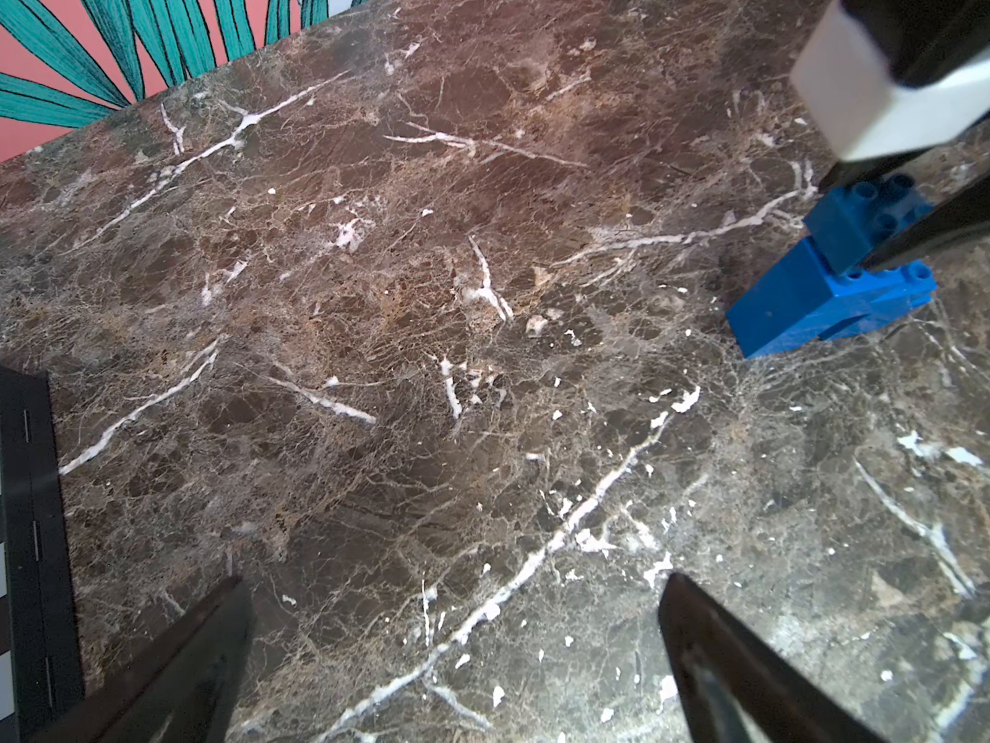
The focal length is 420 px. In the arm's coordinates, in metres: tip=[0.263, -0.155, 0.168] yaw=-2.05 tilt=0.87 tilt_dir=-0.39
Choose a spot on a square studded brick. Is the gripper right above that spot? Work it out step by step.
Square studded brick: pixel (852, 225)
Spot straight below the gripper: (482, 567)
Offset right in the picture: about 0.163 m
Offset up in the picture: about 0.124 m
Picture right, in the arm's axes = (cos(yaw), sin(yaw)) = (cos(-2.05), sin(-2.05)) = (-0.461, -0.887)
Picture up, in the arm's axes = (-sin(yaw), cos(yaw)) = (0.887, -0.461)
Move = offset right * picture right + offset up * picture up = 0.163 * (-0.461, -0.887) + 0.124 * (0.887, -0.461) = (0.035, -0.202) m
Goal = tip + move = (0.263, -0.155) + (0.035, -0.202) = (0.298, -0.357) m
Length of the move = sqrt(0.035^2 + (-0.202)^2) = 0.205 m
Lined up (within 0.02 m)? 0.205 >= 0.02, so no
